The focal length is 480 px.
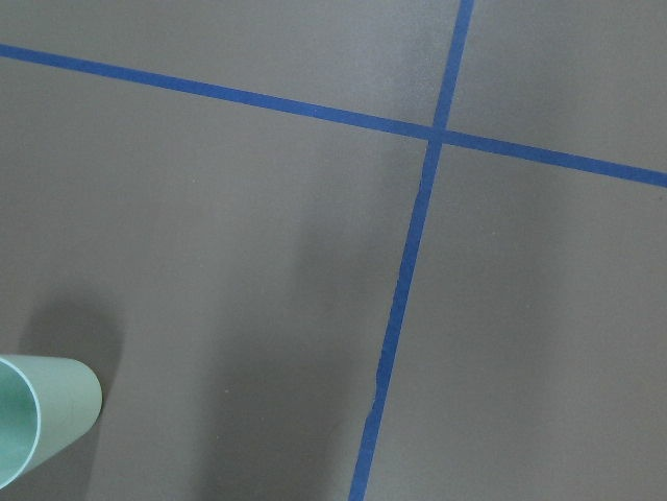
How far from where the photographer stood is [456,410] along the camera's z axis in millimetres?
331

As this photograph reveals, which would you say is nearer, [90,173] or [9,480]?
[9,480]

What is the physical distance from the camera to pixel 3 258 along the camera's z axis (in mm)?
368

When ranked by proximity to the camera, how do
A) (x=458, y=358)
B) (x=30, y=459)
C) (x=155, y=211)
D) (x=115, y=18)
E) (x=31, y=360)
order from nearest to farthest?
(x=30, y=459) < (x=31, y=360) < (x=458, y=358) < (x=155, y=211) < (x=115, y=18)

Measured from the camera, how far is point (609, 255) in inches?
13.28

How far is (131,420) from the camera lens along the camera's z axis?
34.5 centimetres

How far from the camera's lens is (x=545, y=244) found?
0.341m

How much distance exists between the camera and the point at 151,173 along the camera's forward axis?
1.210 ft

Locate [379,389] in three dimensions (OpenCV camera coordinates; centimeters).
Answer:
(3.2, 9.9, 33.7)

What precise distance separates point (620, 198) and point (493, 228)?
92mm

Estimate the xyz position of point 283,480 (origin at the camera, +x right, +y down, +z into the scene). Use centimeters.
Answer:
(-3.4, 16.1, 33.3)

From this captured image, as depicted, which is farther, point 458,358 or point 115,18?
point 115,18

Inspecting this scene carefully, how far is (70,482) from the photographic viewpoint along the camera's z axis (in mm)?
341

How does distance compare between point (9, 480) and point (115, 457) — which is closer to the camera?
point (9, 480)

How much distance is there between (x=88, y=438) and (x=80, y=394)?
0.053 metres

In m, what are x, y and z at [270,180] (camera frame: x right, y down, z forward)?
(-0.048, -0.052, 0.362)

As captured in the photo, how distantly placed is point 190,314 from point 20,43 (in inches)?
10.53

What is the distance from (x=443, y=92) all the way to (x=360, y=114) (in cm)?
6.5

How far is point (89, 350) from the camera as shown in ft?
1.160

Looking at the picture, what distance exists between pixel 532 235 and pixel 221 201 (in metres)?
0.228

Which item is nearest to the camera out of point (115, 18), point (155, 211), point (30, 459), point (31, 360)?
point (30, 459)

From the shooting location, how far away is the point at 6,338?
0.359 metres

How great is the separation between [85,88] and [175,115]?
0.258ft
